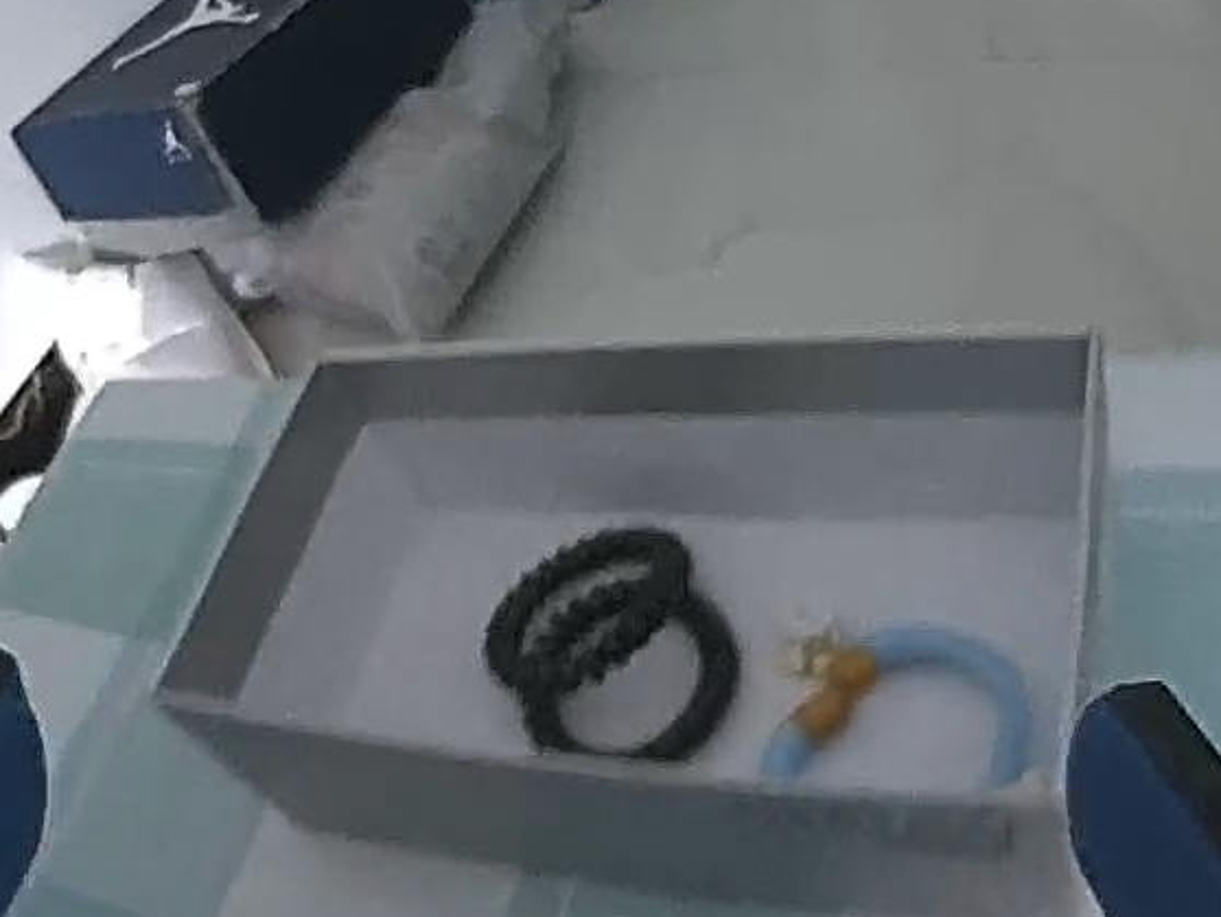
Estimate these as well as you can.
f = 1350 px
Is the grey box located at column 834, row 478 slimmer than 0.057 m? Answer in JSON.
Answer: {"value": false}
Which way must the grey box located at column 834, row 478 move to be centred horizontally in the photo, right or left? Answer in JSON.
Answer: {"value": "left"}
